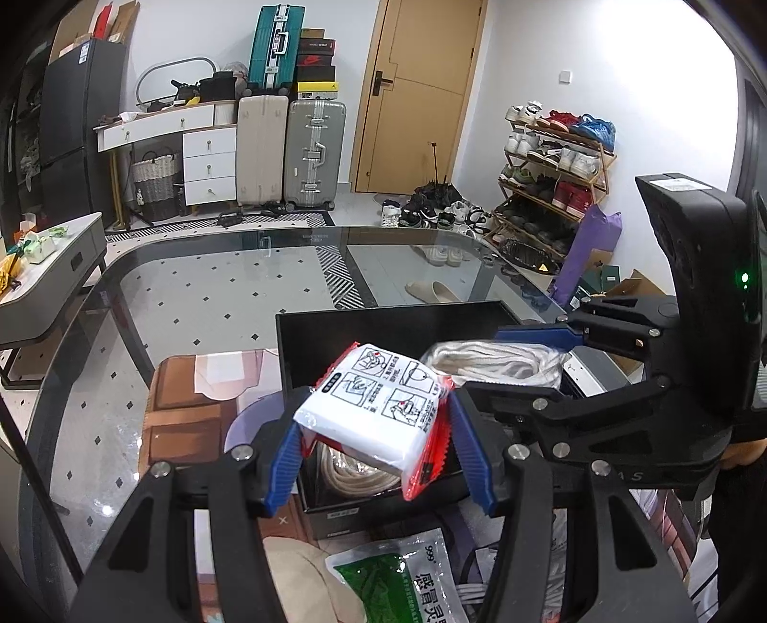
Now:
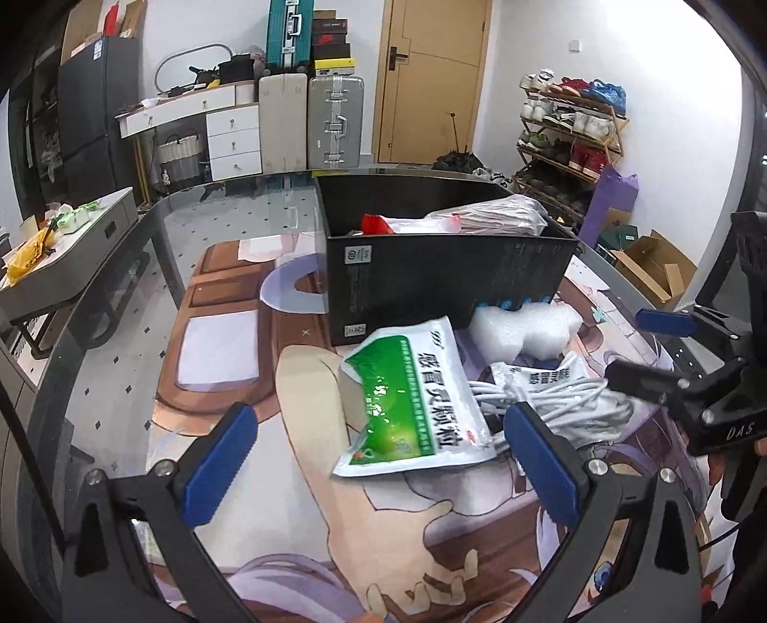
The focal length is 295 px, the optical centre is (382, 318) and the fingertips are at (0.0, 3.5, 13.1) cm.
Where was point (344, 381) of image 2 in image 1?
[336, 586]
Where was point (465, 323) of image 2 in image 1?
[455, 501]
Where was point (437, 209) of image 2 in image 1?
[433, 342]
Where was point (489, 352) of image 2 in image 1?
[476, 530]
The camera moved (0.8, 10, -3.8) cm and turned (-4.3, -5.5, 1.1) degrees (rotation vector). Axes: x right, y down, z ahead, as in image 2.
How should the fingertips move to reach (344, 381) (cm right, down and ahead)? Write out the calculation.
Match in image 1: (336, 586)
Lens distortion: too large to triangulate
Depth ≈ 16.4 cm
Right of the camera = (x − centre x) × depth / focal length = (344 − 382) × 16.4 / 295 = -2.1 cm
Down from the camera = (y − centre y) × depth / focal length = (381 − 318) × 16.4 / 295 = 3.5 cm
Offset = (right, down, depth) − fingertips = (-2.1, 3.5, 16.4) − (0.0, 3.5, 13.1) = (-2.1, 0.0, 3.3) cm
Between the fingers? no
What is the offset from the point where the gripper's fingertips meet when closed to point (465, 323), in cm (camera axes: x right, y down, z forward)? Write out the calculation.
Match in image 1: (455, 501)
Lens distortion: too large to triangulate
Depth ≈ 19.9 cm
Right of the camera ≈ 5.8 cm
Down from the camera ≈ 0.3 cm
Offset = (right, down, depth) − fingertips = (5.8, 0.3, 19.9) − (0.0, 3.5, 13.1) = (5.8, -3.2, 6.8) cm
Between the fingers? no
